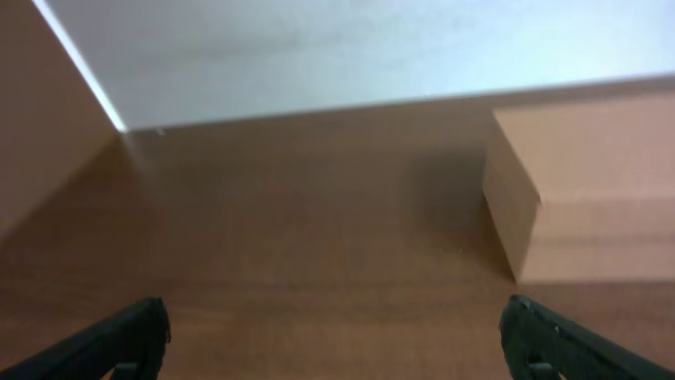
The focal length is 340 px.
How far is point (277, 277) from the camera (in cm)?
35.1
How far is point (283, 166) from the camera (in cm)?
51.4
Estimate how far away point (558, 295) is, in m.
0.286
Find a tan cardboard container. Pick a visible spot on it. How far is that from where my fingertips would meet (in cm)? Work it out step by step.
Where the fingertips would meet: pixel (335, 312), depth ≈ 9.5 cm
Tan cardboard container: pixel (580, 184), depth ≈ 24.5 cm
Ahead = object depth - fingertip depth = 24.5 - 9.5 = 15.0 cm
Right of the fingertips ≈ 17.6 cm
Down from the fingertips ≈ -3.9 cm
Straight-line distance = √(ahead² + right² + down²) = √(15.0² + 17.6² + (-3.9)²) = 23.5 cm
